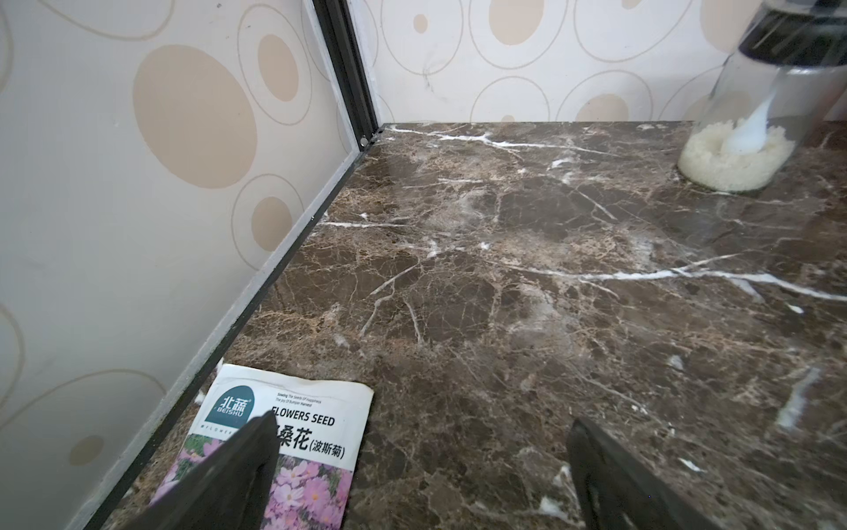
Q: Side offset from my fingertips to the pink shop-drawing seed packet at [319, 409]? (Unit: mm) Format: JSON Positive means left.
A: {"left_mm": 59}
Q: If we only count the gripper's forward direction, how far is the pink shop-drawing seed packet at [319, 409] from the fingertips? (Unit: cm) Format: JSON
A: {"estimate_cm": 5.8}
